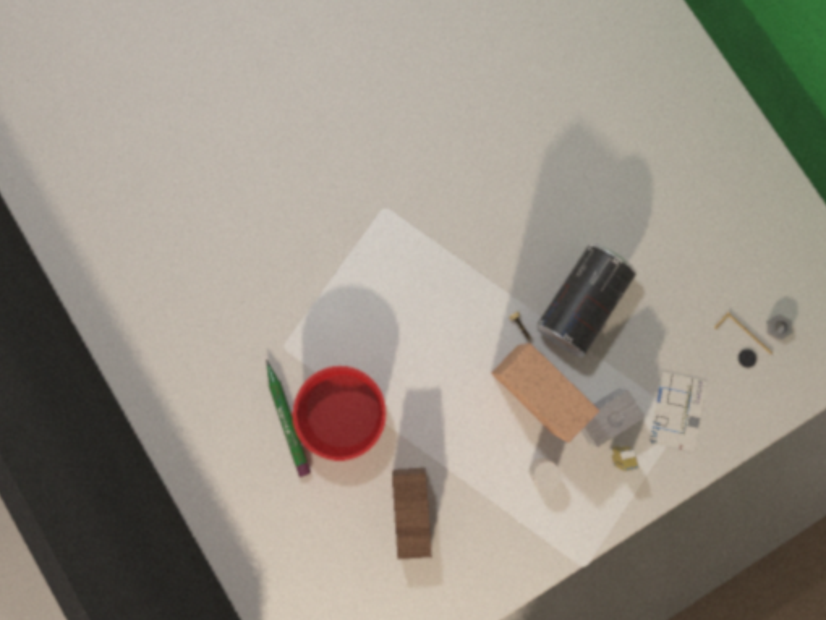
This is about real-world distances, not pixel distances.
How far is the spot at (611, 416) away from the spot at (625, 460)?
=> 5.0 cm.
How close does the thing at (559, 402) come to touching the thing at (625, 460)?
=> 6.0 cm.
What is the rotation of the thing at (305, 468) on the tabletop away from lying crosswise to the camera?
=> 70 degrees.
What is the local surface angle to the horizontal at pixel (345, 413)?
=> 0 degrees.
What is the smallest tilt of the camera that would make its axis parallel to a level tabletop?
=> 87 degrees.
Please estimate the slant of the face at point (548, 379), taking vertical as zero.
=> 90 degrees.
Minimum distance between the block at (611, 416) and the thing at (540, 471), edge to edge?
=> 4.9 cm.
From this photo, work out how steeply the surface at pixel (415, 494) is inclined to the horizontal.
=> 0 degrees.
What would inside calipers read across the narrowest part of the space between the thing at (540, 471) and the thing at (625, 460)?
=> 6.9 cm.
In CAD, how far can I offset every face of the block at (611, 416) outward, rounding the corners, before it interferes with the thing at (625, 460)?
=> 1.7 cm.
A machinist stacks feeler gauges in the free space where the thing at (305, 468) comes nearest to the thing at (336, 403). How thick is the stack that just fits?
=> 1.1 cm.
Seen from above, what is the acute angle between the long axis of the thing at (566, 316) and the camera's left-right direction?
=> 56 degrees.
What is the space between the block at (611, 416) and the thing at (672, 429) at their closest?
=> 2.3 cm.
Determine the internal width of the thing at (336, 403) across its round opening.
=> 9.9 cm.
